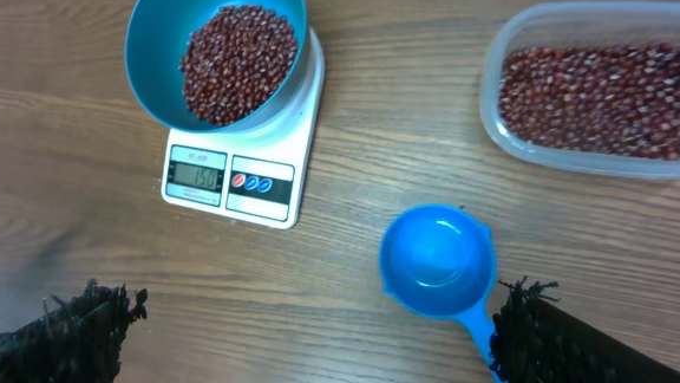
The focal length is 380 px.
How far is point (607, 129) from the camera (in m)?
0.291
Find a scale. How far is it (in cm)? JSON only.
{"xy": [233, 177], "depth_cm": 38.6}
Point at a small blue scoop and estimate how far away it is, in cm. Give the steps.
Location: (437, 260)
Edges: (425, 316), (486, 226)
Span in pixels = √((486 − 425)² + (316 − 226)²) = 109 px
Physical span ≈ 8.4 cm
Distance from the camera = focal length × physical span / span in pixels = 380 × 8.4 / 109 = 29.3 cm
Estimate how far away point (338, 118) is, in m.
0.383
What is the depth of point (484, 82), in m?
0.283
